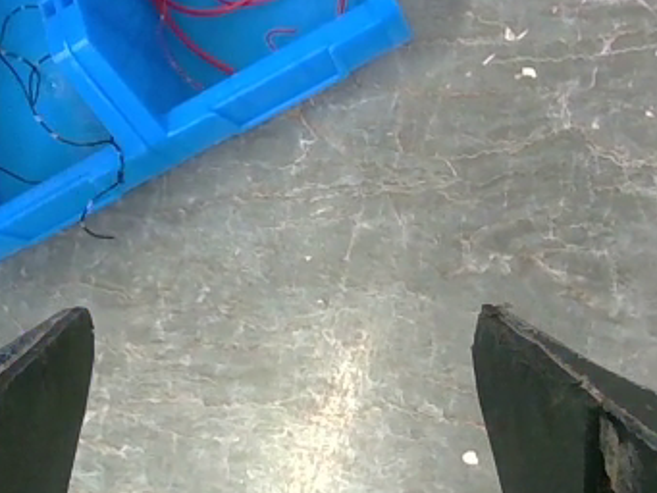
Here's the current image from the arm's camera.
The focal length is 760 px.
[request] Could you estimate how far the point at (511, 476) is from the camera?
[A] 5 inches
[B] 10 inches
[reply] [A] 5 inches
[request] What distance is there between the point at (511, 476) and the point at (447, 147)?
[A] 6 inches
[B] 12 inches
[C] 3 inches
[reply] [B] 12 inches
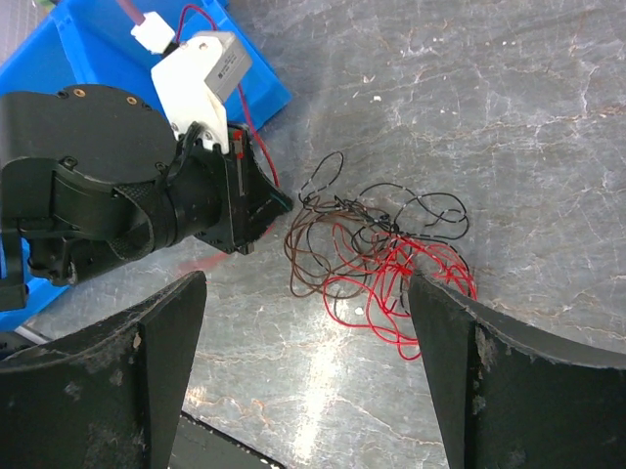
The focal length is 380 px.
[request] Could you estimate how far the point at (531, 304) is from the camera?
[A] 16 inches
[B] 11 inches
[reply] [B] 11 inches
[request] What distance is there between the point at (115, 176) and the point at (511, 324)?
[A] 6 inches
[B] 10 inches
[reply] [A] 6 inches
